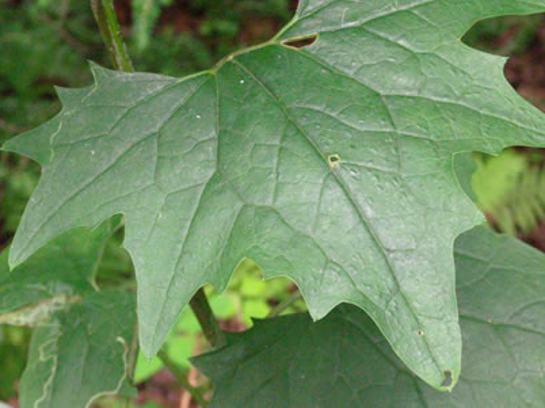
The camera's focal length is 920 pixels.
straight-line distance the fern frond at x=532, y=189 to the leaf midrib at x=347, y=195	54.3 cm
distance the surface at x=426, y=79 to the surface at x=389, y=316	7.2 cm
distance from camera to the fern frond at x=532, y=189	76.5 cm
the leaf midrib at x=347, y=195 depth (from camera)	25.0 cm
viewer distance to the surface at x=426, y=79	26.8 cm
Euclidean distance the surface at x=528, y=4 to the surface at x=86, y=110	13.7 cm
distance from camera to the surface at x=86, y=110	27.0 cm
